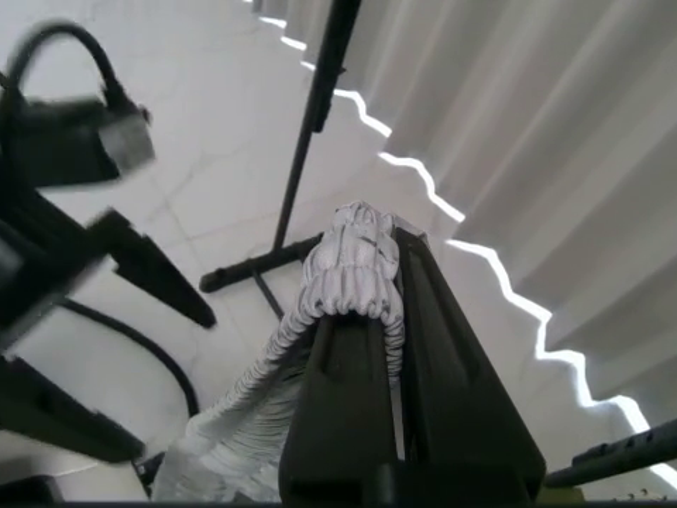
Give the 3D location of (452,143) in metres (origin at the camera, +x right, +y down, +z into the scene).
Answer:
(0.361, -0.348, 1.427)

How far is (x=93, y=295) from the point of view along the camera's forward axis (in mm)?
1043

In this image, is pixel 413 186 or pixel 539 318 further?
pixel 413 186

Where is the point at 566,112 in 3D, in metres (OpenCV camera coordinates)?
(0.560, -0.347, 1.098)

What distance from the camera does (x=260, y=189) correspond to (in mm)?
1389

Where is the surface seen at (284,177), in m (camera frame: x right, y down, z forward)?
(-0.170, -0.243, 1.447)

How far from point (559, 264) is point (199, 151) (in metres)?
1.12

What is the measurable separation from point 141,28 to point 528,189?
1513mm

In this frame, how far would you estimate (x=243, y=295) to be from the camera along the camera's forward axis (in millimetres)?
1160

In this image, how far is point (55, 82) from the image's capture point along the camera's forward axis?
4.683 feet

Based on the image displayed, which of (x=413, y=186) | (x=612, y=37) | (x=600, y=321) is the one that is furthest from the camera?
(x=413, y=186)

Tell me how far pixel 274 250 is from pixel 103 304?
421mm

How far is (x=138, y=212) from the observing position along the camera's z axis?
1.23 metres

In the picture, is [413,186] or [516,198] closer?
[516,198]

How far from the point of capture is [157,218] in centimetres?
123.5

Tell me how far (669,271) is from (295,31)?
1.56m

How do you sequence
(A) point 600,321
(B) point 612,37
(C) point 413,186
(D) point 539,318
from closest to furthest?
(B) point 612,37, (A) point 600,321, (D) point 539,318, (C) point 413,186

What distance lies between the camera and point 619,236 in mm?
1094

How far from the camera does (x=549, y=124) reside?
44.88 inches

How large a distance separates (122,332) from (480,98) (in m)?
1.12

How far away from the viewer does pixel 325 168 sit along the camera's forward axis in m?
1.52

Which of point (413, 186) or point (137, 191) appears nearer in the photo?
point (137, 191)

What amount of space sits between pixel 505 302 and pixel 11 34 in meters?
1.81
